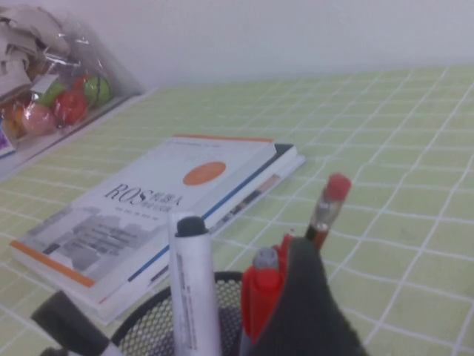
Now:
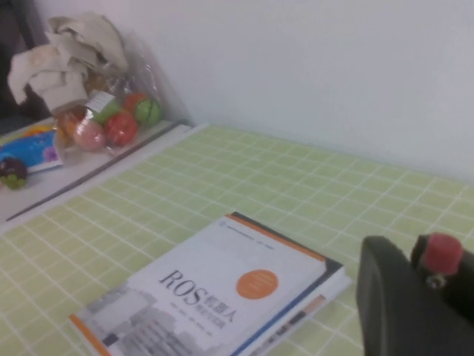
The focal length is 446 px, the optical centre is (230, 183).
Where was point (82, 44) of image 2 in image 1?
[18, 31]
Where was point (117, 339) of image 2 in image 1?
[58, 246]
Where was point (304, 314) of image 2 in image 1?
[258, 192]
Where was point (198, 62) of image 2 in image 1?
[136, 23]
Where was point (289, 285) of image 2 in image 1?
[238, 165]
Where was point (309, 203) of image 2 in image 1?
[261, 116]
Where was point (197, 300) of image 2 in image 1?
[142, 199]
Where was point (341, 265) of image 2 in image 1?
[291, 145]
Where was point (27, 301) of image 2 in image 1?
out of view
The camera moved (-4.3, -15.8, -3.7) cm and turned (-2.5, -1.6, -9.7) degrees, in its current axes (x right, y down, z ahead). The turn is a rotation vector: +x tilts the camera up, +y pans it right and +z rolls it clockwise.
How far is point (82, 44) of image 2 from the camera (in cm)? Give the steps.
In image 1: (18, 31)
Lens distortion: small
Without the rotation = (18, 31) rotated by (2.5, 1.6, 9.7) degrees = (60, -22)
Parallax in y = -22 − 44 = -66 px
Pixels from centre = -22 − 183 = -205 px
Depth = (focal length × move down − pixels from centre × move ahead) ÷ parallax = (446 × (-15.8) − (-205) × (-3.7)) ÷ (-66) = (-7046.8 − 758.5) ÷ (-66) = -7805.3 ÷ (-66) = 118.3 cm
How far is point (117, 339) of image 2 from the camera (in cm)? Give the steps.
In image 1: (58, 246)
Lens distortion: small
Without the rotation = (58, 246) rotated by (2.5, 1.6, 9.7) degrees = (66, 197)
Parallax in y = 197 − 339 = -142 px
Pixels from centre = 197 − 183 = 14 px
Depth = (focal length × move down − pixels from centre × move ahead) ÷ parallax = (446 × (-15.8) − 14 × (-3.7)) ÷ (-142) = (-7046.8 − (-51.8)) ÷ (-142) = -6995 ÷ (-142) = 49.3 cm
